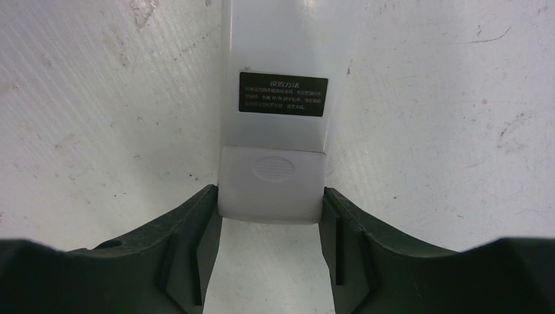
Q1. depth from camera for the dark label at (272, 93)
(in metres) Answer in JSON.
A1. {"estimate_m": 0.122}

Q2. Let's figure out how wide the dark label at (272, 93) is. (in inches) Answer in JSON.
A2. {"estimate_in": 0.6}

